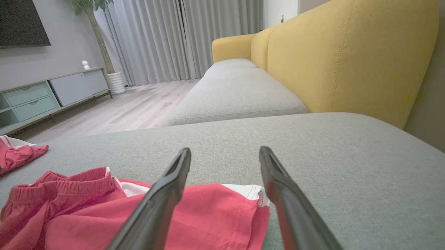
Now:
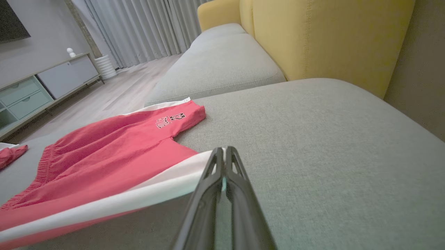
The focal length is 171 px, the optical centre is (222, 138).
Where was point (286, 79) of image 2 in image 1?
[309, 111]
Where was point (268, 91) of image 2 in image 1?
[306, 119]
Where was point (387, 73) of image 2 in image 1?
[405, 114]
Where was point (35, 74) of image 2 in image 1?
[48, 80]
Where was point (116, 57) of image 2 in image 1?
[127, 75]
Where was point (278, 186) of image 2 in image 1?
[359, 208]
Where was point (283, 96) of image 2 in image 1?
[325, 124]
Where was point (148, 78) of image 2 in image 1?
[158, 98]
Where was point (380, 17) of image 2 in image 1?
[402, 65]
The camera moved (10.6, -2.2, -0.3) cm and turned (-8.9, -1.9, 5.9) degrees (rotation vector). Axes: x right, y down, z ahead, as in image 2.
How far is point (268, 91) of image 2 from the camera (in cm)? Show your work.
In image 1: (306, 119)
Lens distortion: small
Corrected for the turn = (306, 119) rotated by (8.9, 1.9, -5.9) degrees = (312, 81)
Disparity in x = 312 − 268 = 44 px
Pixels from centre = 312 − 222 = 90 px
Depth = (focal length × move right − pixels from centre × move ahead) ÷ disparity = (171 × 10.6 − 90 × (-0.3)) ÷ 44 = (1812.6 − (-27)) ÷ 44 = 1839.6 ÷ 44 = 41.8 cm
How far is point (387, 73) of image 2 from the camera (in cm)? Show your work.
In image 1: (405, 114)
Lens distortion: too large to triangulate
Depth by eye ≈ 51.2 cm
